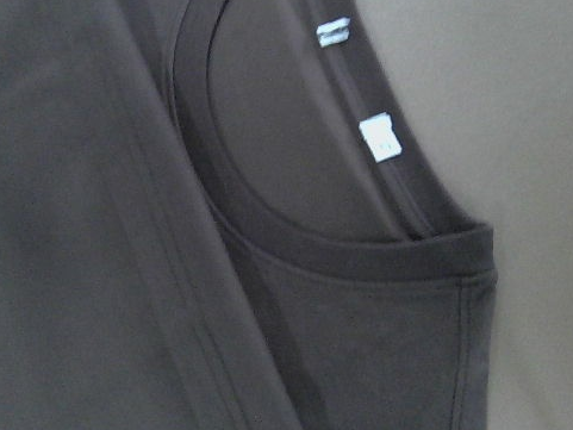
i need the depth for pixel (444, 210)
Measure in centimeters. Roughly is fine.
It's about 24 cm away.
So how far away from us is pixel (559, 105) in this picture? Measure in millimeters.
I'd estimate 234 mm.
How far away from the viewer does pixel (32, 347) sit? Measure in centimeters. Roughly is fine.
Roughly 27 cm.
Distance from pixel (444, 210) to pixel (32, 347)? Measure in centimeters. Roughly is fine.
Around 21 cm.
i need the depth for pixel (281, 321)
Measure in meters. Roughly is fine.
0.25 m.
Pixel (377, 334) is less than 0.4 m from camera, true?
yes
